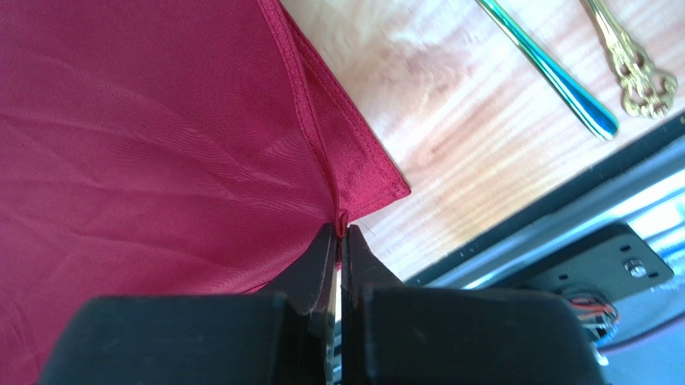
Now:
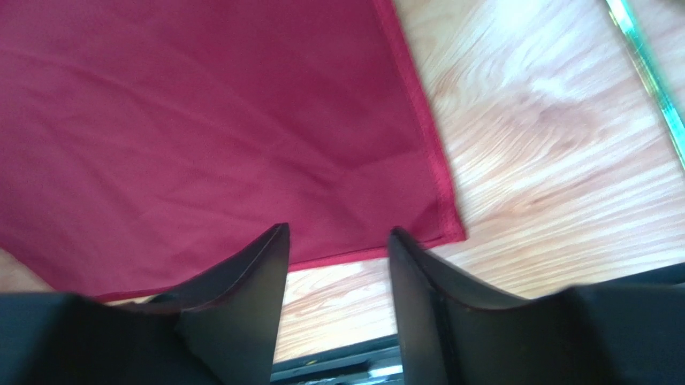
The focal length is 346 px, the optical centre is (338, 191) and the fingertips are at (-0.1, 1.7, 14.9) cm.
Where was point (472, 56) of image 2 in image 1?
[321, 24]
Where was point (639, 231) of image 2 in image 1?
[536, 153]
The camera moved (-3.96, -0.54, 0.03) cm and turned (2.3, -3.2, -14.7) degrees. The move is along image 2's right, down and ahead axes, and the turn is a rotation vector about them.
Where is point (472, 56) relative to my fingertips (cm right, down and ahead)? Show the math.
In image 1: (321, 24)
Lens distortion: small
Corrected for the turn = (321, 24) rotated by (-2.3, 3.2, 14.7) degrees = (381, 44)
Disparity in x = 381 - 472 = -91 px
Pixels from centre = 381 - 338 = 43 px
Depth = (focal length · move right - pixels from centre · move ahead) / disparity = (346 · (-3.96) - 43 · 0.03) / (-91) = (-1370.16 - 1.29) / (-91) = -1371.45 / (-91) = 15.1 cm
Right of the camera = (x - centre x) · depth / focal length = (472 - 338) · 15.1 / 346 = 5.8 cm
Down from the camera = (y - centre y) · depth / focal length = (56 - 191) · 15.1 / 346 = -5.9 cm
Offset = (right, down, depth) - fingertips = (5.8, -5.9, 15.1) - (-0.1, 1.7, 14.9) = (5.9, -7.6, 0.2) cm
Between the fingers? no
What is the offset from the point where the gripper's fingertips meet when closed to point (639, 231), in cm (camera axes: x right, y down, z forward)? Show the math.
In image 1: (536, 153)
Lens distortion: small
Corrected for the turn = (536, 153) rotated by (-2.3, 3.2, 14.7) degrees = (564, 221)
Disparity in x = 564 - 639 = -75 px
Pixels from centre = 564 - 338 = 226 px
Depth = (focal length · move right - pixels from centre · move ahead) / disparity = (346 · (-3.96) - 226 · 0.03) / (-75) = (-1370.16 - 6.78) / (-75) = -1376.94 / (-75) = 18.4 cm
Right of the camera ≈ 16.2 cm
Down from the camera ≈ 2.2 cm
Offset = (right, down, depth) - fingertips = (16.2, 2.2, 18.4) - (-0.1, 1.7, 14.9) = (16.3, 0.5, 3.5) cm
Between the fingers? no
